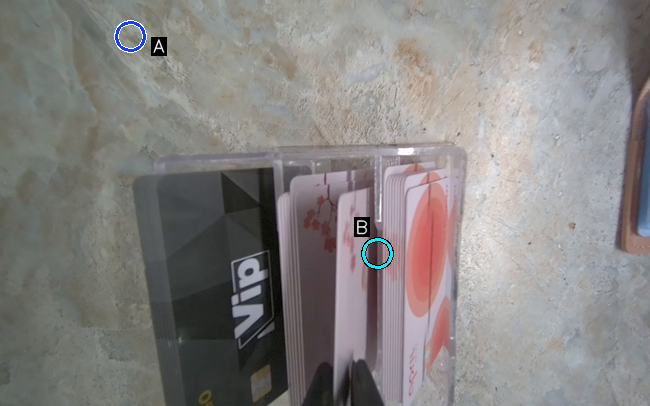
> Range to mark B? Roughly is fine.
4 inches
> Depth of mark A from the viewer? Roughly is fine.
5 inches
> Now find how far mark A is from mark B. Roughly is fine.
5 inches
